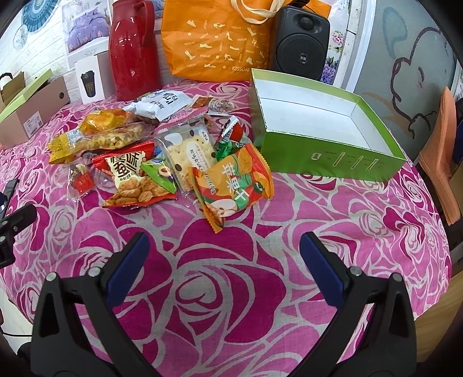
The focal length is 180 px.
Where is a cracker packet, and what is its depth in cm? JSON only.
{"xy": [240, 179], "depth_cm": 19.0}
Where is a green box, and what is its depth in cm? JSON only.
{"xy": [311, 127], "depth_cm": 30.0}
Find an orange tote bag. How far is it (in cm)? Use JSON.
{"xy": [214, 41], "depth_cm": 31.9}
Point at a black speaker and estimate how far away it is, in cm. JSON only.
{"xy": [299, 38], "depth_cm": 25.0}
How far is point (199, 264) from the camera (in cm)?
14.9
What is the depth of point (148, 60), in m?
0.332
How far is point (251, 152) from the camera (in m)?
0.206
